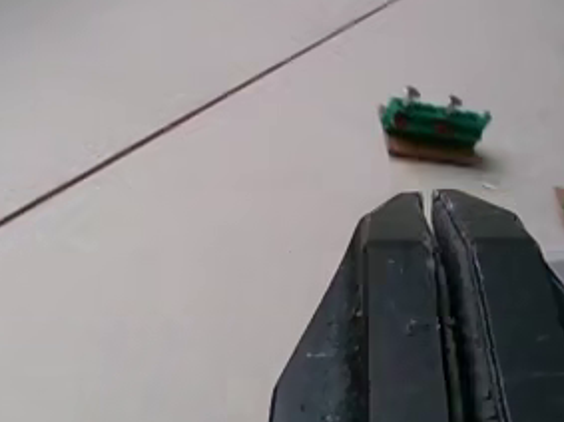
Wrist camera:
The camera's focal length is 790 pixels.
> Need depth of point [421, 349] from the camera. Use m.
~0.067 m.
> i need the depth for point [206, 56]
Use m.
~0.337 m.
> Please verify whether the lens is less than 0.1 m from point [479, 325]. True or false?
True.
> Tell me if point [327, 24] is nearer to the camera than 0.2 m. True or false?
False.
